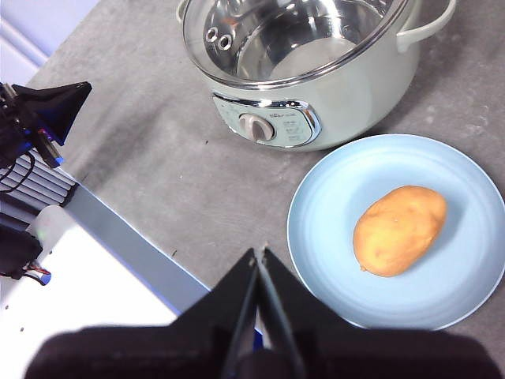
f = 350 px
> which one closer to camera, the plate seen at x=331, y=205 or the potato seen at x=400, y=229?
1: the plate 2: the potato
2
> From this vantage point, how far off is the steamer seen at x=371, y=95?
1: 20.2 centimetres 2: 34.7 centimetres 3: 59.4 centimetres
2
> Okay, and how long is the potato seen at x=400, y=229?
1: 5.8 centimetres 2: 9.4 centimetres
2
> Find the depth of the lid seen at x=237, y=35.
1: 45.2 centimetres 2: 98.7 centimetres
1
